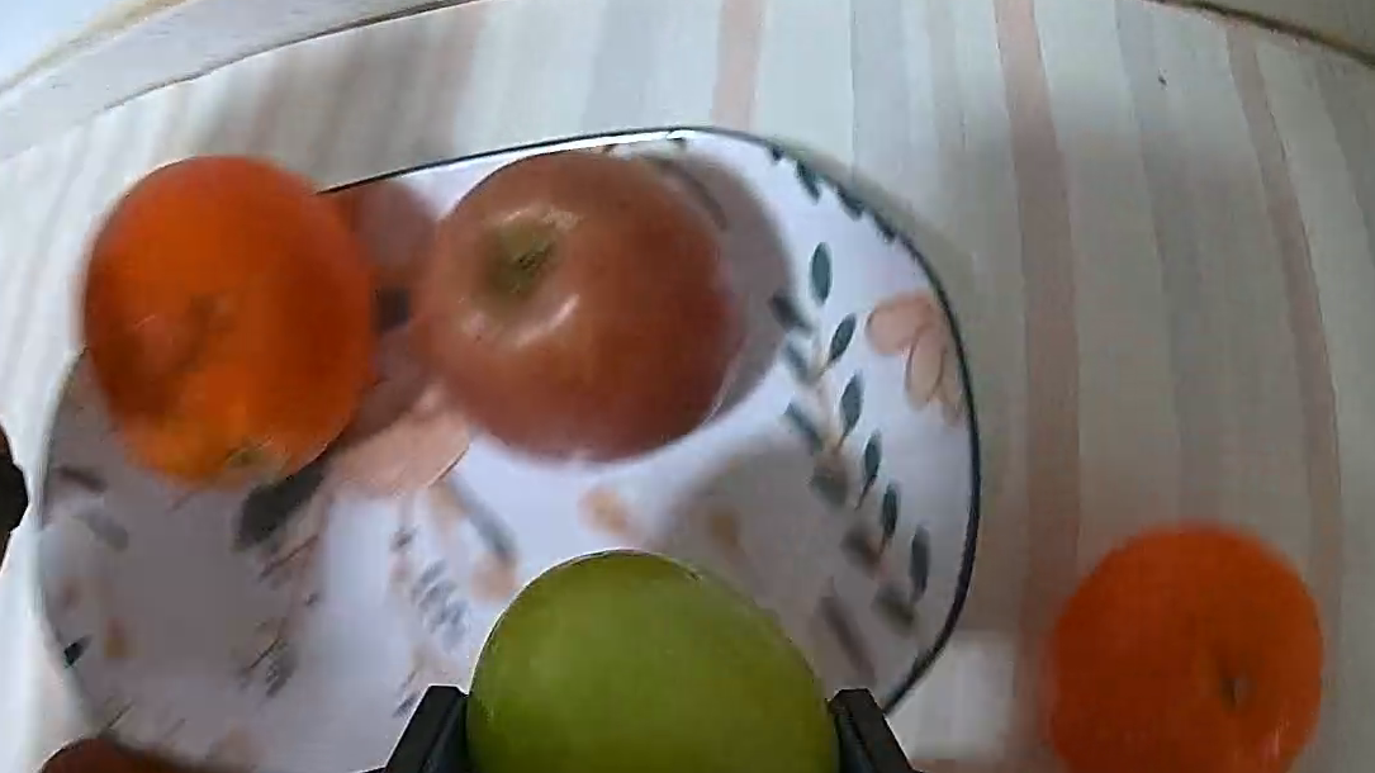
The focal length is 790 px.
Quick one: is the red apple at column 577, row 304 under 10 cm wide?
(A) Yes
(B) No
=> (A)
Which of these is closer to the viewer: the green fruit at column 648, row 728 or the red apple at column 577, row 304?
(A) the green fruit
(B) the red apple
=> (A)
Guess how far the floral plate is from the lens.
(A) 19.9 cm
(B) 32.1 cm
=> (A)
